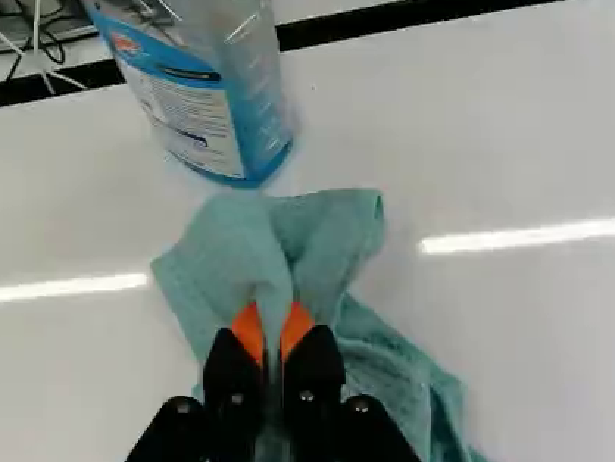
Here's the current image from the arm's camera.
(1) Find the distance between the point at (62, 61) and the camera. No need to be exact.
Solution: I'd estimate 12 inches.
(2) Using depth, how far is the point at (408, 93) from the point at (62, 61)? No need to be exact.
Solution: Approximately 12 inches.
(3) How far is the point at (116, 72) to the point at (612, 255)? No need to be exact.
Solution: I'd say 16 inches.
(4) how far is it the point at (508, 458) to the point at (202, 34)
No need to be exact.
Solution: The distance is about 10 inches.
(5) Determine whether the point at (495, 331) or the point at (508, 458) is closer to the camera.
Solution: The point at (508, 458) is the nearer one.
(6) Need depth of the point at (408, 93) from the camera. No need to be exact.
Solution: 11 inches.
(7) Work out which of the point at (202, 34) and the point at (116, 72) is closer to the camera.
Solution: The point at (202, 34) is in front.
